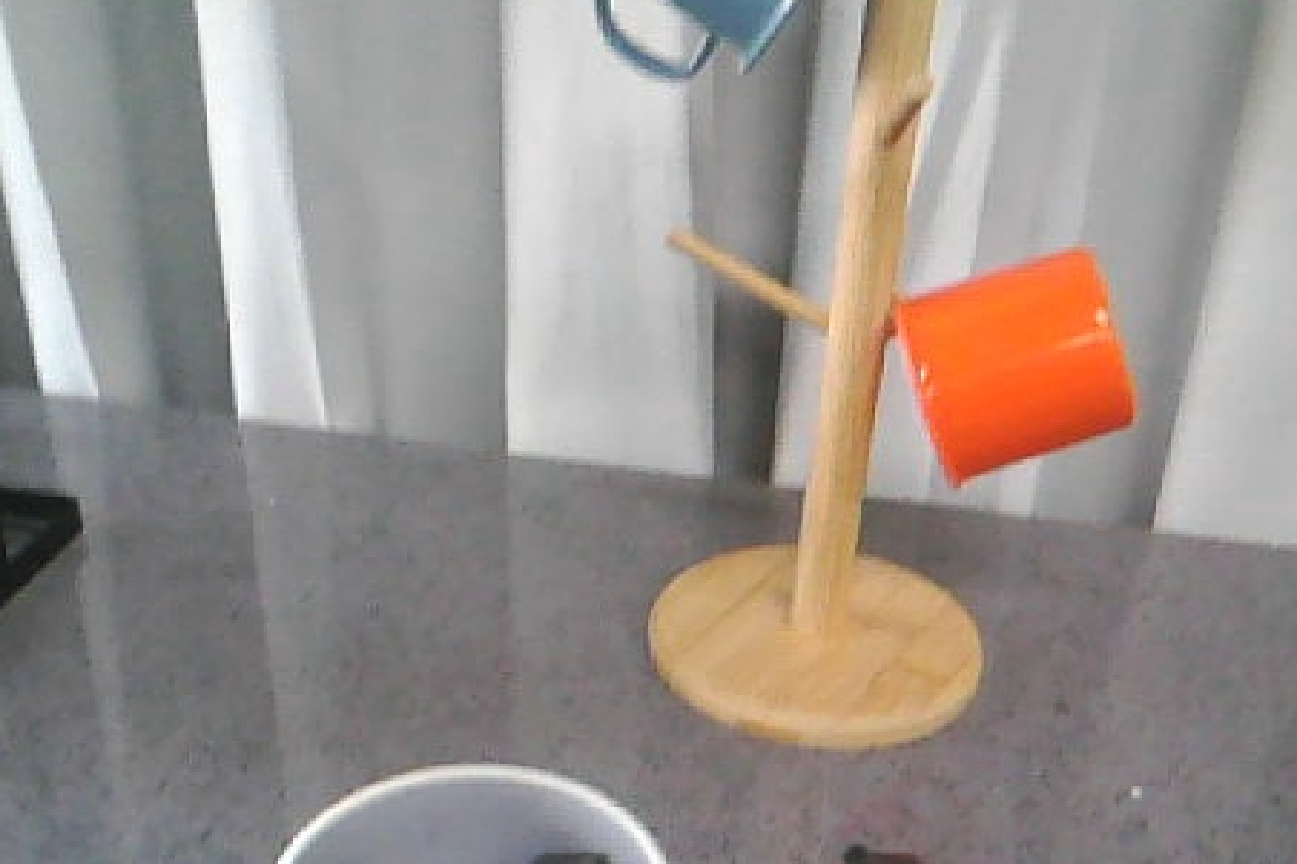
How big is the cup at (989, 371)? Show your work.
Real size ≈ 6.6 cm
Opposite edges: (920, 395), (1113, 331)
Size in the image = √((1113 - 920)² + (395 - 331)²) = 203 px
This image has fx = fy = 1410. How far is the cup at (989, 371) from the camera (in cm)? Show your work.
Depth = focal length · real size / size in the image = 1410 · 6.6 / 203 = 45.8 cm
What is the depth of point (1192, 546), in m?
0.654
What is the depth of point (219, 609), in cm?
55.3
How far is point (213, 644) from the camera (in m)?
0.534
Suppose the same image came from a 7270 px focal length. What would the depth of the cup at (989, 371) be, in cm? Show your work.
Depth = focal length · real size / size in the image = 7270 · 6.6 / 203 = 236.4 cm
